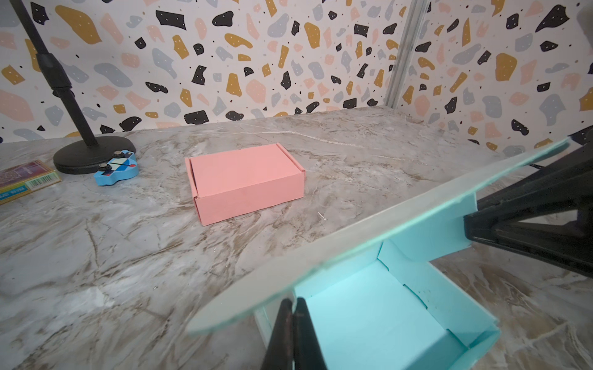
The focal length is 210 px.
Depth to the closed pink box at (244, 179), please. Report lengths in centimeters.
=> The closed pink box at (244, 179) sits about 27.9 centimeters away.
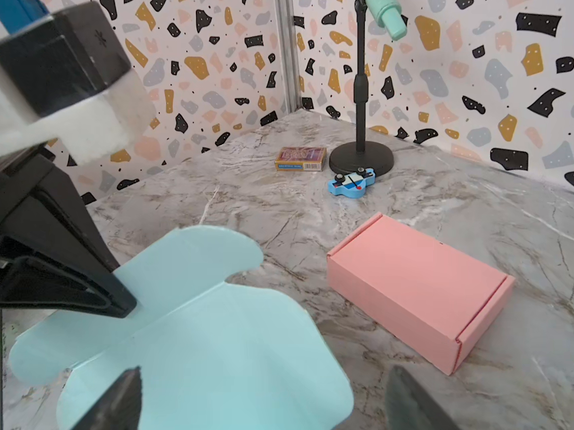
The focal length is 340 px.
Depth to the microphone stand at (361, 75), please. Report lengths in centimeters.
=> The microphone stand at (361, 75) sits about 54.3 centimeters away.
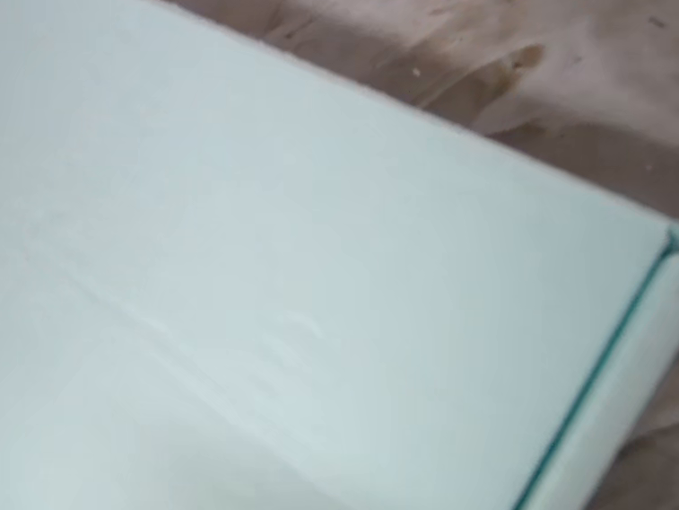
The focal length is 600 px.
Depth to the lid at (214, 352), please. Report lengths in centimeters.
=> The lid at (214, 352) sits about 9.3 centimeters away.
